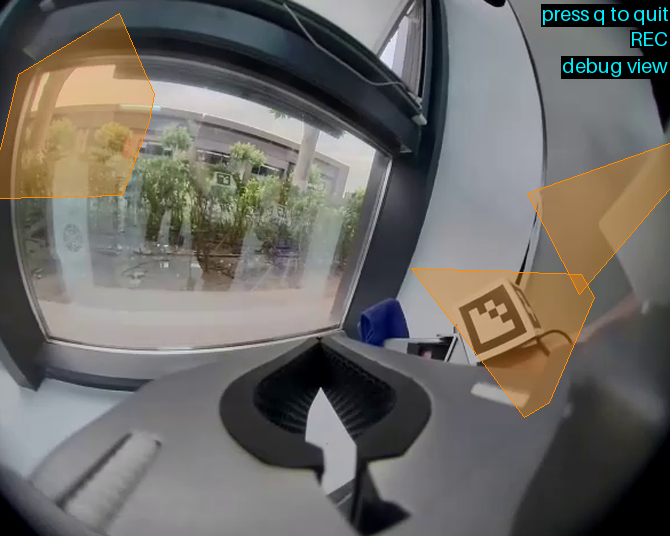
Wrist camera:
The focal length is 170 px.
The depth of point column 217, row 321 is 385 mm.
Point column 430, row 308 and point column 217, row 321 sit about 547 mm from each other.
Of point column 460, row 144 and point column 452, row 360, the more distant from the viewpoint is point column 460, row 144.
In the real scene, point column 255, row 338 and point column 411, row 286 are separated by 455 mm, point to point.
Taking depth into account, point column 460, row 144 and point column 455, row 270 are 312 mm apart.
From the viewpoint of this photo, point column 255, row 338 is 449 mm away.
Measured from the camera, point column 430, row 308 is 412 mm away.
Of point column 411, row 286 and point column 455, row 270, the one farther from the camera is point column 411, row 286.
